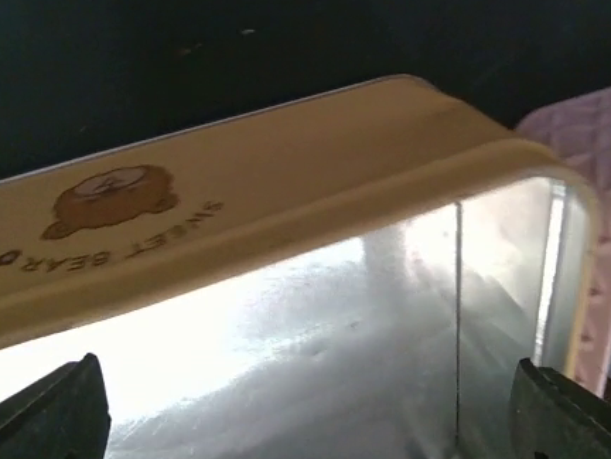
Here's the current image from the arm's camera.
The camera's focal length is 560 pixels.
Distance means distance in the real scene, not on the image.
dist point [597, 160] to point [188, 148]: 0.102 m
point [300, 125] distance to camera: 0.127 m
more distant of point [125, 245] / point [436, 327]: point [436, 327]
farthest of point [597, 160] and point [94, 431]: point [597, 160]
